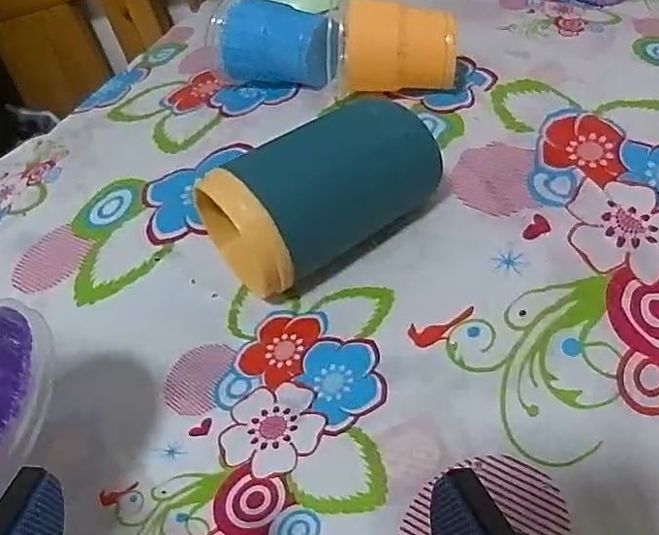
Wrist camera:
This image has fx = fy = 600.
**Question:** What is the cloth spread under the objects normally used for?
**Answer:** It is normally used to cover and protect a table while decorating it.

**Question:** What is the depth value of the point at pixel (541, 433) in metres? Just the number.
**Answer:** 0.204

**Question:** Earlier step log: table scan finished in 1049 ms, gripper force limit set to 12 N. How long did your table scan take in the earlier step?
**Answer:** The table scan took 1049 ms.

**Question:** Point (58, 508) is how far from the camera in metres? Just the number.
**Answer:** 0.104

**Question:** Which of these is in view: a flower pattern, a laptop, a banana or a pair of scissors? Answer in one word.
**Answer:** Flowers

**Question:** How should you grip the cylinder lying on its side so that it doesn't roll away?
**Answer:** Gently, across its rounded sides

